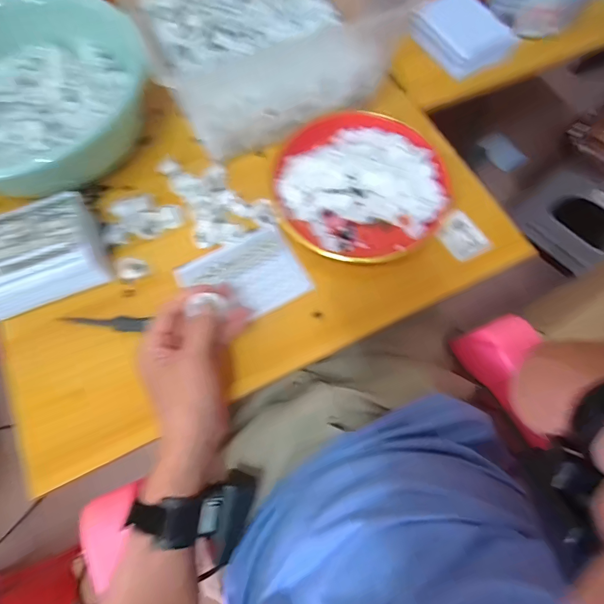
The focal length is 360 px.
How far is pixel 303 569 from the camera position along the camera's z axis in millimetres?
267

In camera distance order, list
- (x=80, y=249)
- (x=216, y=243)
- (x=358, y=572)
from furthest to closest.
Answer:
1. (x=216, y=243)
2. (x=80, y=249)
3. (x=358, y=572)

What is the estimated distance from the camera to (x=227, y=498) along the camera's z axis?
31.2cm

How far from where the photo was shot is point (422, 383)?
42.9 cm

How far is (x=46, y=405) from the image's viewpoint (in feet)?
1.250

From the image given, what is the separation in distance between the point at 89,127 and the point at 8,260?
0.197 meters

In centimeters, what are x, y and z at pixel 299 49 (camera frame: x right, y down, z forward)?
(-0.4, -33.2, 47.1)

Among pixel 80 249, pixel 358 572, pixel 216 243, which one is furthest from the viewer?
pixel 216 243

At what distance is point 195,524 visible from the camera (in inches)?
11.67

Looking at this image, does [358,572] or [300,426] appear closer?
[358,572]

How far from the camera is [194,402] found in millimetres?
293

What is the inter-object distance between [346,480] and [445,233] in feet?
0.973

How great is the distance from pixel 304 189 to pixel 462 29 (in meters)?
0.331

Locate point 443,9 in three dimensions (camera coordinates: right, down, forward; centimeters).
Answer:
(19.6, -40.5, 49.5)

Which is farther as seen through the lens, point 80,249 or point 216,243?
point 216,243

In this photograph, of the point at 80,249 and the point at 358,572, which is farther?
the point at 80,249

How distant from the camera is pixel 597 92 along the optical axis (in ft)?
3.632

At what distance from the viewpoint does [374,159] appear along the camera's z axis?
0.451 meters

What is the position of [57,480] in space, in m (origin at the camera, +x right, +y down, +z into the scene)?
(-0.243, 0.177, 0.359)

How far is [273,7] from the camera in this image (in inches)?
19.39

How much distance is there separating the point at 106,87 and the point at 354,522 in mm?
553

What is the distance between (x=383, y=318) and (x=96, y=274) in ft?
1.031

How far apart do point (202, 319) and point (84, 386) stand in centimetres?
20.4
